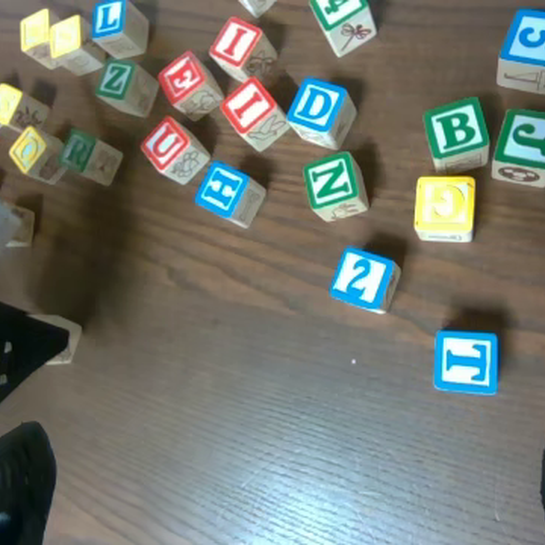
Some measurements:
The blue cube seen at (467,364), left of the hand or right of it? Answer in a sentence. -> Aligning the TCP with the blue cube seen at (467,364) requires a shift to the right.
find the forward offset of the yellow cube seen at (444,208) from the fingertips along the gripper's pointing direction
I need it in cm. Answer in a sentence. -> Along the tool axis, the yellow cube seen at (444,208) sits beyond the tool tip by 18.2 cm.
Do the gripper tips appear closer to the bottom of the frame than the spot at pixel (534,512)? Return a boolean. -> False.
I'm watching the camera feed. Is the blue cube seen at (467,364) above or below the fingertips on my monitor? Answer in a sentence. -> In the shot, the blue cube seen at (467,364) is above the fingertips.
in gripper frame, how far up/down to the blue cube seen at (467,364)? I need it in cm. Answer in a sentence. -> The TCP, moving up or down in the gripper's frame to center on the blue cube seen at (467,364), needs to go 7.5 cm down.
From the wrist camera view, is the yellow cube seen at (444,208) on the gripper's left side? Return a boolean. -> false
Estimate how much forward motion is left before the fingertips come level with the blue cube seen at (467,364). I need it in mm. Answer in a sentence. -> The axial distance from the jaws to the blue cube seen at (467,364) is 135 mm.
